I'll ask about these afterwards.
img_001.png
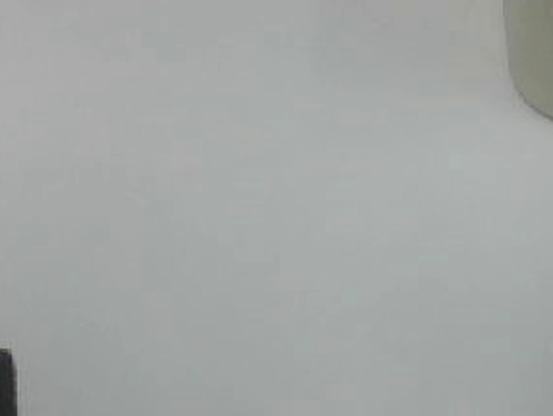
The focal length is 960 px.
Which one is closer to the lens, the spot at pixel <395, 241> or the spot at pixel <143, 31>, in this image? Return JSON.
{"answer": "spot at pixel <395, 241>"}

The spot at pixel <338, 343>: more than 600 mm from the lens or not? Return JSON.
{"answer": false}

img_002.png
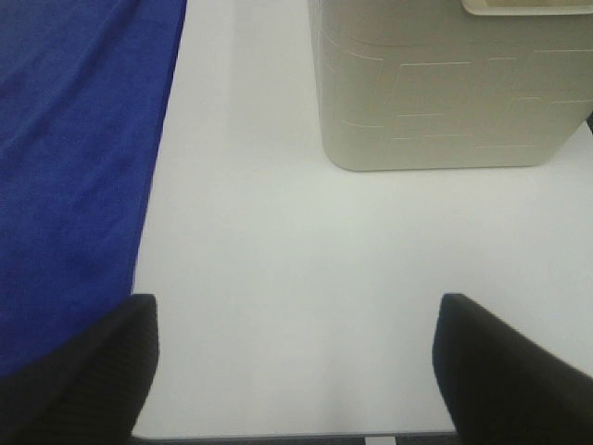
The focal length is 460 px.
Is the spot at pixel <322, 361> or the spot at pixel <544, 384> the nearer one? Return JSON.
{"answer": "spot at pixel <544, 384>"}

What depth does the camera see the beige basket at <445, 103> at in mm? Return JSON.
{"answer_mm": 342}

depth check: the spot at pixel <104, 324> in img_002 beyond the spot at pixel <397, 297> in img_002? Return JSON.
{"answer": false}

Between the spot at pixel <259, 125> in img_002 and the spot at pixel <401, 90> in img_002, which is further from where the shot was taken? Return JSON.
{"answer": "spot at pixel <259, 125> in img_002"}

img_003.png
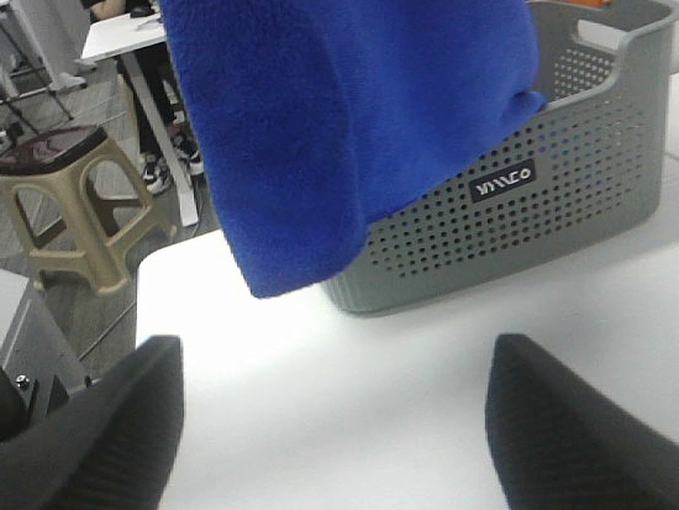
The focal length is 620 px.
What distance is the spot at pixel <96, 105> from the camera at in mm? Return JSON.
{"answer_mm": 3340}

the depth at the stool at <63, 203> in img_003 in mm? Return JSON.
{"answer_mm": 1666}

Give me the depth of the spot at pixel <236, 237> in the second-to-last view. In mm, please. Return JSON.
{"answer_mm": 380}

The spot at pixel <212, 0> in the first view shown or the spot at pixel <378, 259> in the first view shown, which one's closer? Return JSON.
{"answer": "spot at pixel <378, 259> in the first view shown"}

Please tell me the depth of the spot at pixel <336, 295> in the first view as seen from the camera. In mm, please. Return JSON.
{"answer_mm": 374}

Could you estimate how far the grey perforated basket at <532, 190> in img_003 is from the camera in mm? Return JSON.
{"answer_mm": 499}

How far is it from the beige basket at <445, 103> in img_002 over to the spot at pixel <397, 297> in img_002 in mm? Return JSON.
{"answer_mm": 149}

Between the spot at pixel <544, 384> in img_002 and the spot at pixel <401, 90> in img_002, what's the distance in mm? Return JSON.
{"answer_mm": 277}

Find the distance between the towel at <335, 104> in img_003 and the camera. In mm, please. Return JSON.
{"answer_mm": 209}

